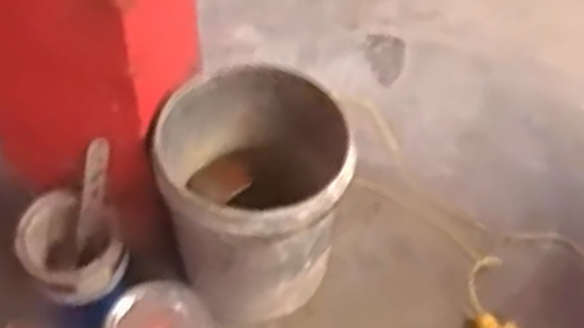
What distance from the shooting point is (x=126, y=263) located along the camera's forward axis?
4.992 ft

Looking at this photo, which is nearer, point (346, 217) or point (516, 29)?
point (346, 217)

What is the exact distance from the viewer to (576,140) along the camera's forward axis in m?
1.820

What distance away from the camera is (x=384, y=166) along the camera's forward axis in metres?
1.768

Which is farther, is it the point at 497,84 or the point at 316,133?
the point at 497,84

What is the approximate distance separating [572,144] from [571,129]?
4.0cm

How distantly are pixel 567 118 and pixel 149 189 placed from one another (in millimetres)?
879

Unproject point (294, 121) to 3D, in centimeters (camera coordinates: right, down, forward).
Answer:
(0.5, -7.1, 155.3)

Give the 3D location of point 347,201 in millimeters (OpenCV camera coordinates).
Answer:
(104, 70, 1739)

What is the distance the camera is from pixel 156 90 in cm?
143.4

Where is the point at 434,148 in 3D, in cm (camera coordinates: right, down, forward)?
(27.9, -3.1, 180.5)

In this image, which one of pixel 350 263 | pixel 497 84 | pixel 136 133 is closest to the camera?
pixel 136 133

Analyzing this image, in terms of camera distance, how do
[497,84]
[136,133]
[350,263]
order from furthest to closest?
1. [497,84]
2. [350,263]
3. [136,133]

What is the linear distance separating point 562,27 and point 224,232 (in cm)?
103.2

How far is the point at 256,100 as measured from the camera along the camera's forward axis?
1562mm

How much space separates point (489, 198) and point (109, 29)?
2.723ft

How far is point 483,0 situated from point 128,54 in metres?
1.034

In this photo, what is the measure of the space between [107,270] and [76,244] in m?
0.077

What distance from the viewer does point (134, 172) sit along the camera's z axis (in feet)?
4.811

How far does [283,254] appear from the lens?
55.95 inches

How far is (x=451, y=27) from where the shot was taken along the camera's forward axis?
6.564 feet

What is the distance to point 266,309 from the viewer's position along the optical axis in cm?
152.7
